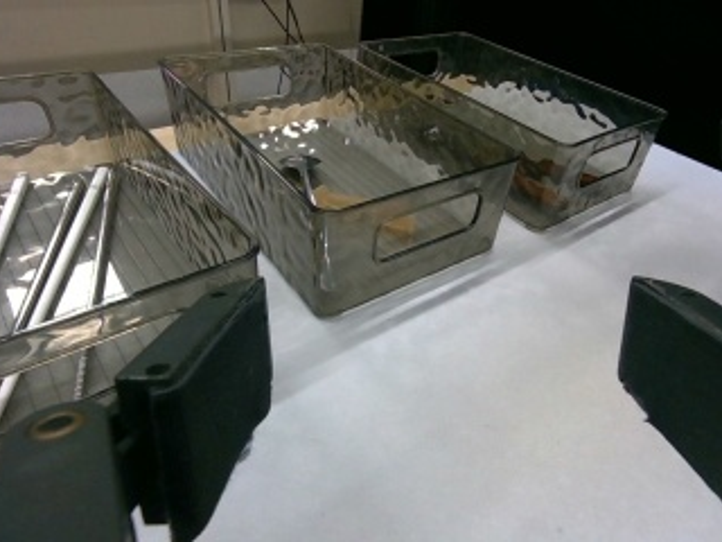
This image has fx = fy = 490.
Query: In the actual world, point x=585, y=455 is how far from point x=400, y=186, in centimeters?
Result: approx. 26.0 centimeters
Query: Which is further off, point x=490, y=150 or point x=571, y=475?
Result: point x=490, y=150
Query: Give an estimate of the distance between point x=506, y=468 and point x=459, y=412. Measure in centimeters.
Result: approx. 3.6 centimeters
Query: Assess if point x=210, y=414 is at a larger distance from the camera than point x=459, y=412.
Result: no
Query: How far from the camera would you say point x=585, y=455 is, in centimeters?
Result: approx. 23.1 centimeters
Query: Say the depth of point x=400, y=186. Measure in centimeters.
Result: approx. 41.9 centimeters
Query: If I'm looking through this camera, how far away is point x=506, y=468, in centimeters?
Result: approx. 22.5 centimeters
